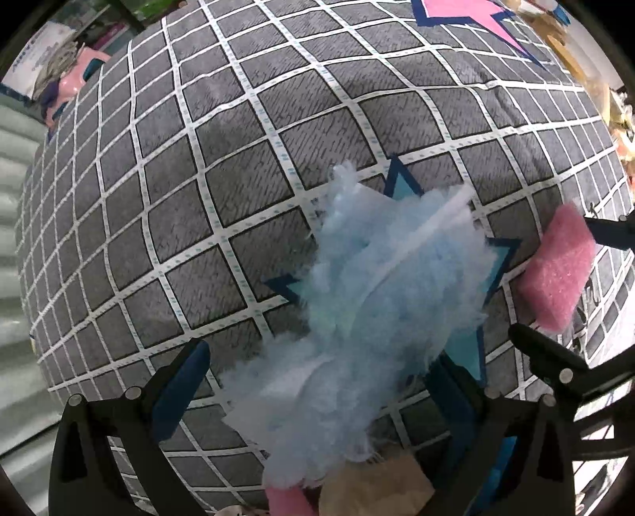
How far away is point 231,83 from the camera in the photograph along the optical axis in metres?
0.12

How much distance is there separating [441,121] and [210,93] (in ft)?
0.46

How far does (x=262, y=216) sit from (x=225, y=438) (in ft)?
0.43

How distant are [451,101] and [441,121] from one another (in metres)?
0.02

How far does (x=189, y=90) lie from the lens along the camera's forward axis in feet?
0.38

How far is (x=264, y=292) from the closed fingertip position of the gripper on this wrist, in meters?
0.04

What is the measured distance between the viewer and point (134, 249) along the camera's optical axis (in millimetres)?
119

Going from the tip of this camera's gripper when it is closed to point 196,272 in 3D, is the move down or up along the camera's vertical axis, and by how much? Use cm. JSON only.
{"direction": "up", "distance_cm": 3.4}

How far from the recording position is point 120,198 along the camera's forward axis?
0.12 m

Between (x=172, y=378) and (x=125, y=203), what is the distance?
0.395 feet

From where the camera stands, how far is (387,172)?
4.22 inches

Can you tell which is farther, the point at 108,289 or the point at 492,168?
the point at 108,289

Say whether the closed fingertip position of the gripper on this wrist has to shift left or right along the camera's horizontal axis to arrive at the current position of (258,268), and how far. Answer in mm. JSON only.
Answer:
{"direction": "left", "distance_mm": 25}

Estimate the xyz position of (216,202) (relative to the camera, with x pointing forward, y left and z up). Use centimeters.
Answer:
(11.4, 4.9, 3.5)

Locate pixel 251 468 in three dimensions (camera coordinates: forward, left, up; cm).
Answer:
(11.4, 3.8, -12.6)

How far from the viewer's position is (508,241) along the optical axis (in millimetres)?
101

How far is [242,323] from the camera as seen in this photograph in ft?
0.37

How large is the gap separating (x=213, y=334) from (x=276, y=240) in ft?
0.19

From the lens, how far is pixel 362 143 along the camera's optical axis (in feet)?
0.35

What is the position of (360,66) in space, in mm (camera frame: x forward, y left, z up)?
(107, -29, 124)

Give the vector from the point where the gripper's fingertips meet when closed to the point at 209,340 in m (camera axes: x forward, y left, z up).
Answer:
(-0.015, 0.053, -0.002)

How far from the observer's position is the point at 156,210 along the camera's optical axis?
11.8 cm

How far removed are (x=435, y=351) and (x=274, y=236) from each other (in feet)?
0.28
